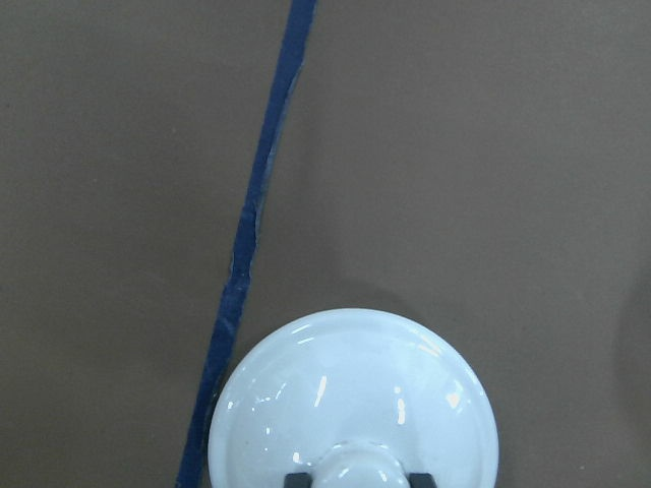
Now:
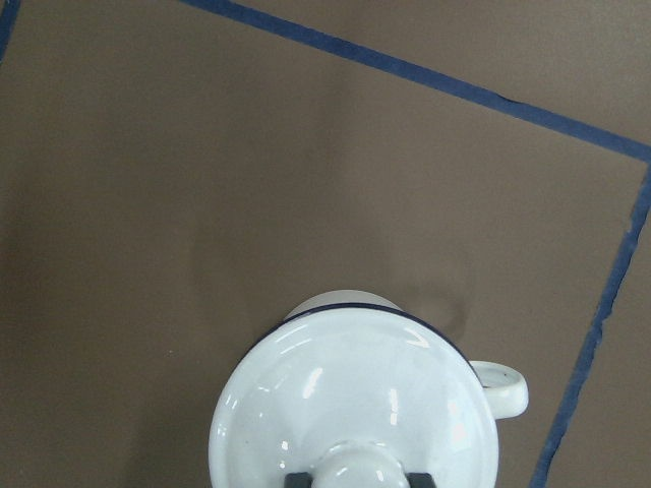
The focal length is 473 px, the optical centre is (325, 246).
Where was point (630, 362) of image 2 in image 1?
out of view
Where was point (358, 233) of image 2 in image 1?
out of view
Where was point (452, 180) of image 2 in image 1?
out of view
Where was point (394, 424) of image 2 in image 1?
moved
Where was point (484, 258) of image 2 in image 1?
out of view
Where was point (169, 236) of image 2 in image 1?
[585, 306]
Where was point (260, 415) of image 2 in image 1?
moved
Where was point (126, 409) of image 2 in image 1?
out of view
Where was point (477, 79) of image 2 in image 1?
out of view
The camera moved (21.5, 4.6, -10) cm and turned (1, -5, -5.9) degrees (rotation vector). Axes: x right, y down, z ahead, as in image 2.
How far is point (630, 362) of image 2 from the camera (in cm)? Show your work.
In image 1: out of view, so can't triangulate
Depth by eye: about 28.2 cm
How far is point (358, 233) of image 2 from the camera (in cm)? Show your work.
In image 1: out of view, so can't triangulate
Depth by eye: about 28.2 cm
